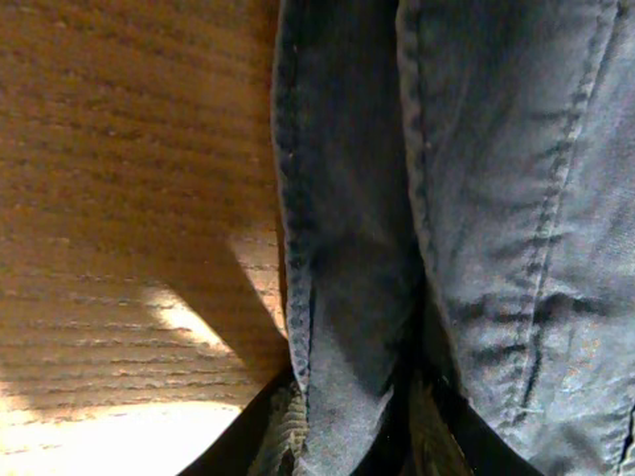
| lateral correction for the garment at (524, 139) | Right 1.3 inches. |
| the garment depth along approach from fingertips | 0.4 inches. |
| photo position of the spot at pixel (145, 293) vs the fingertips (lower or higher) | Higher. |
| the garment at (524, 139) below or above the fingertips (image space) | Above. |
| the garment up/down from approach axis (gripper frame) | Up 2.1 inches. |
